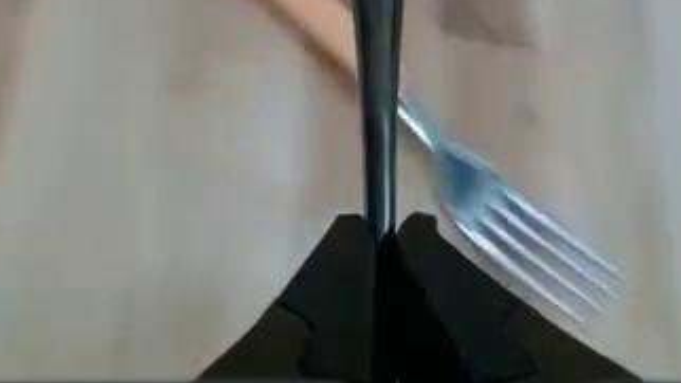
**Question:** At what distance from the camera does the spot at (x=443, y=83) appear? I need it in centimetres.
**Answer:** 23.6cm

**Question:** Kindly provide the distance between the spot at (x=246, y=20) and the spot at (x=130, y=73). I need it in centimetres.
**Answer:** 4.2cm

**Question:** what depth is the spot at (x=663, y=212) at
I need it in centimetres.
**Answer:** 24.8cm

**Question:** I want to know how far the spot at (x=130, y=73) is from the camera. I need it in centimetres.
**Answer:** 20.8cm

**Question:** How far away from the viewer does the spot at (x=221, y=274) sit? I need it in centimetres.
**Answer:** 20.2cm

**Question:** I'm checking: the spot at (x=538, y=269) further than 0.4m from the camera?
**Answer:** No

